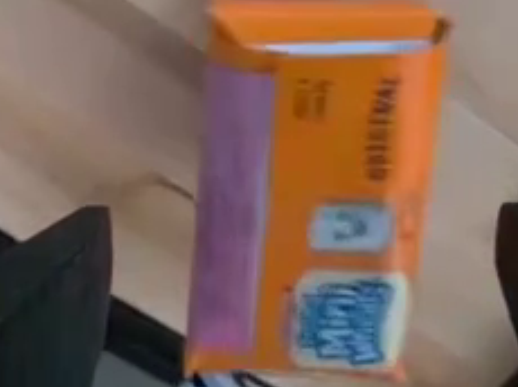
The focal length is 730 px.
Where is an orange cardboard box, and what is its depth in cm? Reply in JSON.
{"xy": [314, 190], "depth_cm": 12.5}
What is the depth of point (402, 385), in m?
0.287
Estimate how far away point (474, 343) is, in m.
0.282
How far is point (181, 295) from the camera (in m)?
0.272
